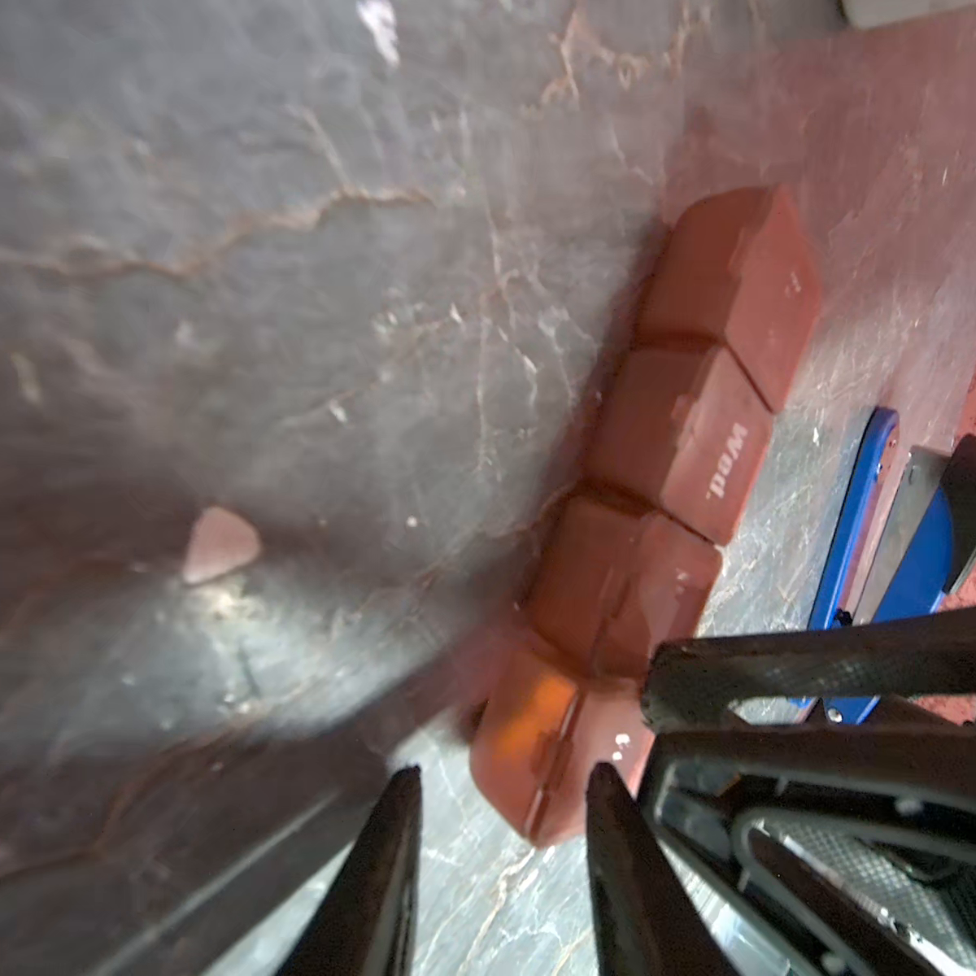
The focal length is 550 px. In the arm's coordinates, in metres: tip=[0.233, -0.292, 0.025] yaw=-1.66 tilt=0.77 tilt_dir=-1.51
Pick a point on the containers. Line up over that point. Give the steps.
Containers: pixel (702, 439)
Where the gripper would land: (441, 746)
Offset right in the image ≈ 0.044 m
Offset up in the image ≈ 0.053 m
Image right, in the arm's axes = (cos(yaw), sin(yaw)) = (cos(-1.66), sin(-1.66)) = (-0.089, -0.996)
Image up, in the arm's axes = (-sin(yaw), cos(yaw)) = (0.996, -0.089)
Move = offset right × image right + offset up × image up = 0.044 × (-0.089, -0.996) + 0.053 × (0.996, -0.089) = (0.049, -0.049) m
New position = tip + move = (0.233, -0.292) + (0.049, -0.049) = (0.282, -0.341) m
Length of the move = √(0.049² + (-0.049)²) = 0.069 m
Lined up already (within 0.02 m)? 0.069 ≥ 0.02, so no
